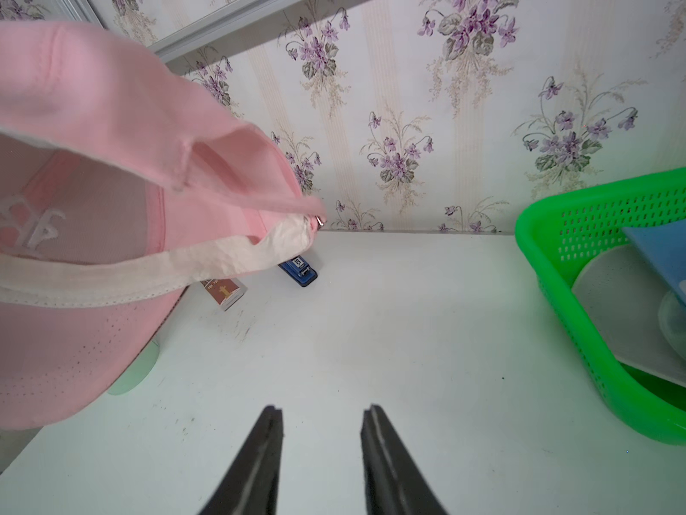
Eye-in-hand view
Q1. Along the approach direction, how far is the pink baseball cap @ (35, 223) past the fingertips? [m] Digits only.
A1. 0.105

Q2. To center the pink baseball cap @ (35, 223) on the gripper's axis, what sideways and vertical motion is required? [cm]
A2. 17.7 left, then 2.4 up

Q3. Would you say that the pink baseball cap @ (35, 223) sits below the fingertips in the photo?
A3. no

